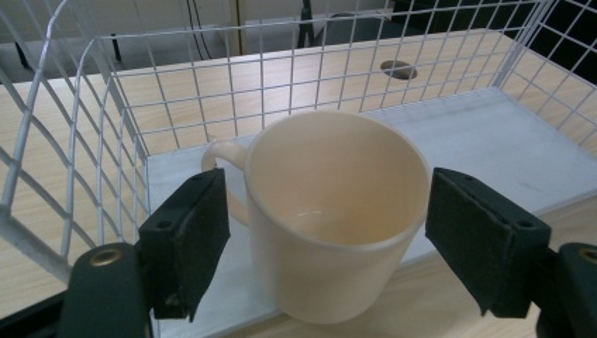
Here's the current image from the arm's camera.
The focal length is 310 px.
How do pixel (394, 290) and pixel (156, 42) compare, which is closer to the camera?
Pretty sure it's pixel (394, 290).
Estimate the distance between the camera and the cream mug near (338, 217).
7 in, roughly.
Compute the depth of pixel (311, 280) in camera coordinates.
5 in from the camera.
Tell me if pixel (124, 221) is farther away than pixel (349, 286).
Yes.
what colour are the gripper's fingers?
the gripper's fingers are black.
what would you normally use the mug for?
it's normally used for drinking things like coffee or tea.
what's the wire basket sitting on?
a light wood-look surface
